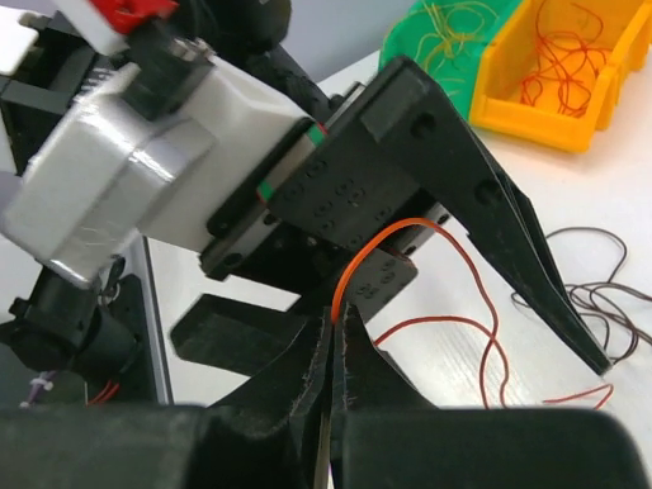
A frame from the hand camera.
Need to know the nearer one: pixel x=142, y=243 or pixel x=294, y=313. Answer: pixel x=294, y=313
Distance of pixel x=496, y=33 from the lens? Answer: 0.484 metres
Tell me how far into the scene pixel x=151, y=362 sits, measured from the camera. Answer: 0.498 metres
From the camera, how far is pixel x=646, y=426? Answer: 0.323 metres
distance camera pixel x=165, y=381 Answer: 0.487 metres
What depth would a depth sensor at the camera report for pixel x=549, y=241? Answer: 0.424 metres
